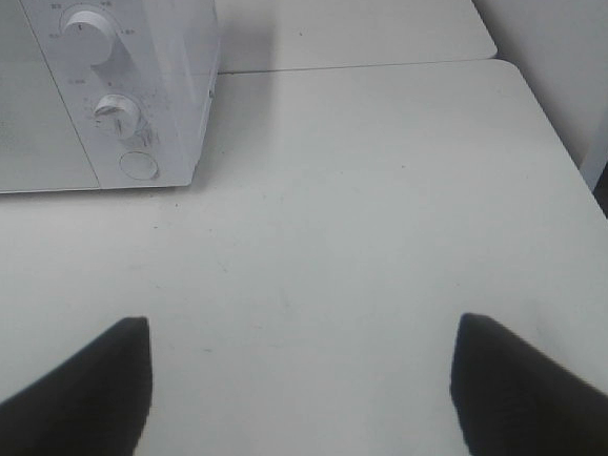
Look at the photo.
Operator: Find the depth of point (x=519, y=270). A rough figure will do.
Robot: 47 cm
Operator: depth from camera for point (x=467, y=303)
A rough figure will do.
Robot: 44 cm
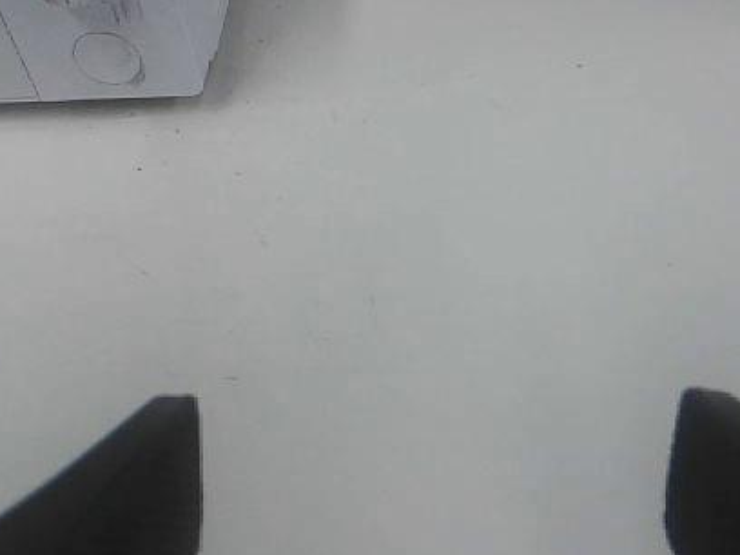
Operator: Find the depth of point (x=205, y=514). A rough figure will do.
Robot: 38 cm
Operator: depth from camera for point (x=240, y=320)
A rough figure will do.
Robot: 44 cm
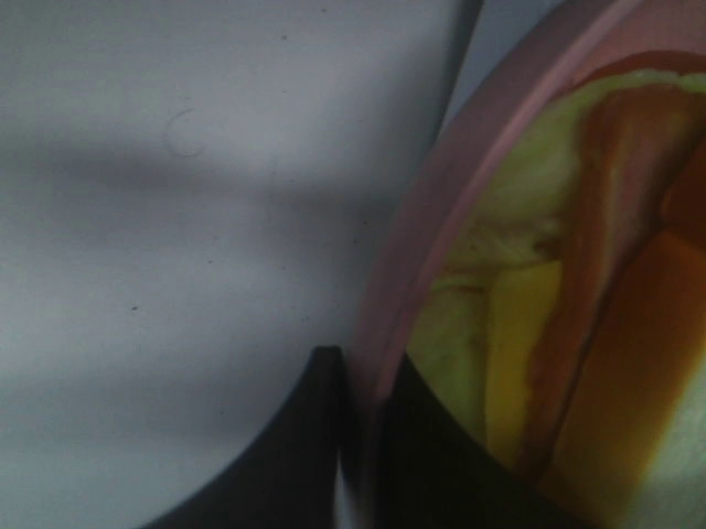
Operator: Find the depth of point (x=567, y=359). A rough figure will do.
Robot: 12 cm
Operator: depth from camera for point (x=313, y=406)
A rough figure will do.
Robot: 9 cm
